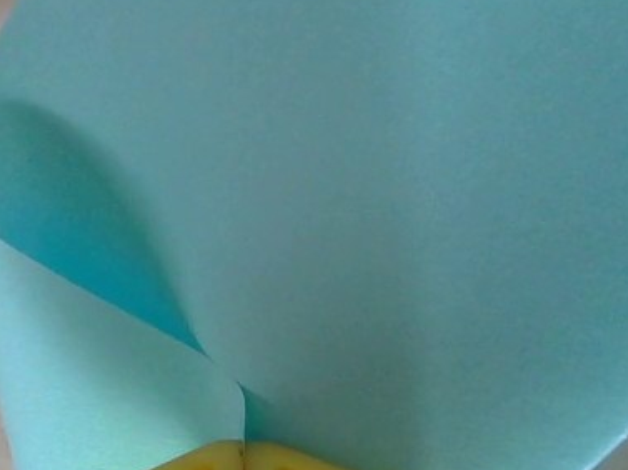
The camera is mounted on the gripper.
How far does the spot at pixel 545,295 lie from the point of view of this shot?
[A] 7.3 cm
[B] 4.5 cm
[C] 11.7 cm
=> [A]
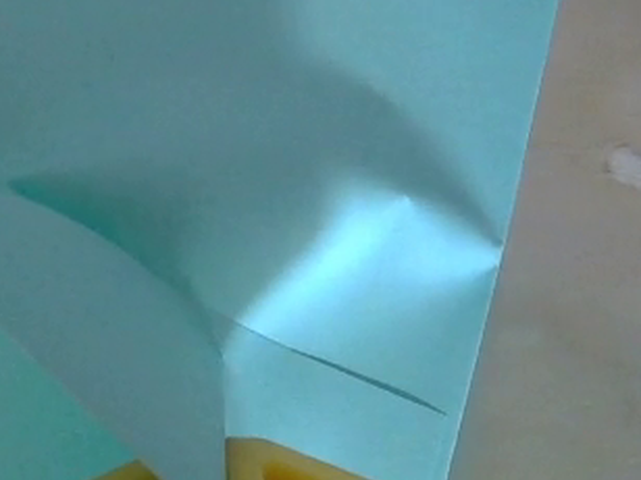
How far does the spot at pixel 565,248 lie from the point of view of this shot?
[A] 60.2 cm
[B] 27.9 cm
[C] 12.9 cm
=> [C]
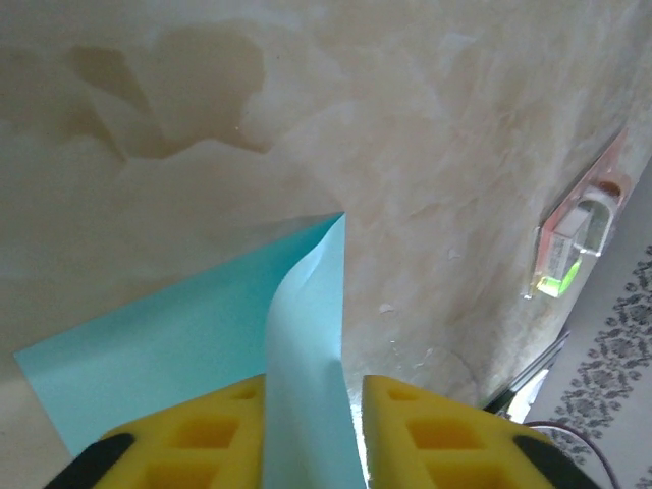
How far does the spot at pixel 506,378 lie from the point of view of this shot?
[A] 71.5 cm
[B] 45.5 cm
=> [B]
